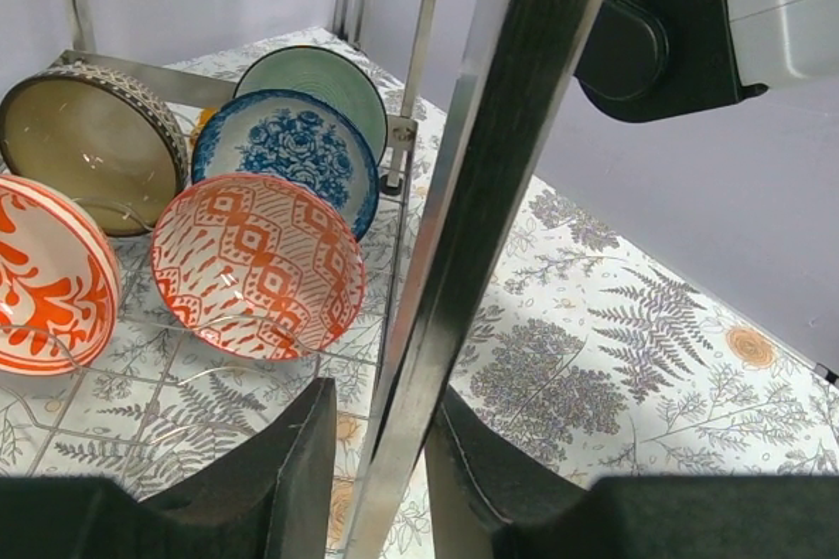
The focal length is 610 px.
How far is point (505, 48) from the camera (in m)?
0.07
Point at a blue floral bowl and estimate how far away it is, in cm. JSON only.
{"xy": [276, 133], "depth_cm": 38.6}
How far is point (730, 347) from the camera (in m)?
0.50
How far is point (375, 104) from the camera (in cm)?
41.8
